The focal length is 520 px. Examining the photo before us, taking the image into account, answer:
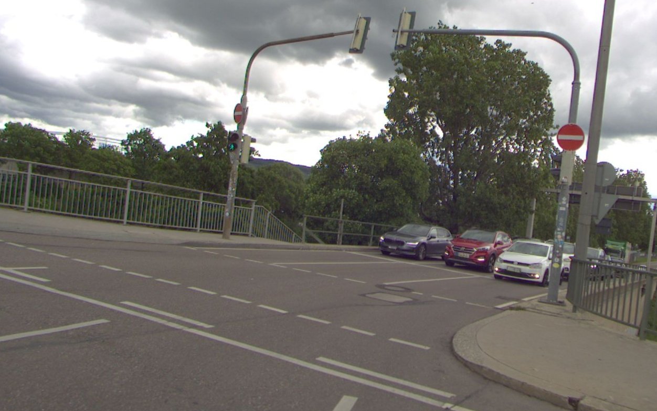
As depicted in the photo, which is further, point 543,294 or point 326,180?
point 326,180

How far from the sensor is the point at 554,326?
7.99 meters

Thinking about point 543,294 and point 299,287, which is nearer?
point 299,287

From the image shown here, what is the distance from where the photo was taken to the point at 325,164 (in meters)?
33.2

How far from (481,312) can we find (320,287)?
3073 millimetres

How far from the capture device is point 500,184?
152 ft

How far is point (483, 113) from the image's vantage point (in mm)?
39671

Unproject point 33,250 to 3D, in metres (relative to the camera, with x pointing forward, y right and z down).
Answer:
(10.55, -5.47, 0.82)

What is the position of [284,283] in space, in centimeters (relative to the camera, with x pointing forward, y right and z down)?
(991, -80, 141)

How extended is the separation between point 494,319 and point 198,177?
17.4 meters

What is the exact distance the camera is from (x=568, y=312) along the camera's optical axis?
382 inches

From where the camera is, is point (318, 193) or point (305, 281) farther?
point (318, 193)

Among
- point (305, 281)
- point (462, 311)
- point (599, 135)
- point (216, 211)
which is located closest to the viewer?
point (462, 311)

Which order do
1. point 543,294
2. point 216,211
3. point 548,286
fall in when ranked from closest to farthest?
point 543,294 → point 548,286 → point 216,211

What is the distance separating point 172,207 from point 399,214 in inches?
538

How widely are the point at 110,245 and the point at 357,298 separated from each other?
670 cm

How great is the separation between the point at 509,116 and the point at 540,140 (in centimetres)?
489

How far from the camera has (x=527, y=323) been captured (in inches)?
318

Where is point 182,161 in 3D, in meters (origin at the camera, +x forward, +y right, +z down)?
(23.53, -6.24, -1.85)

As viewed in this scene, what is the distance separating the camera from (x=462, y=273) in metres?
17.5

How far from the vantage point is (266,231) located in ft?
78.4

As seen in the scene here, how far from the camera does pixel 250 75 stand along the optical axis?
16.5 m

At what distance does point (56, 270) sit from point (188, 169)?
18401 millimetres
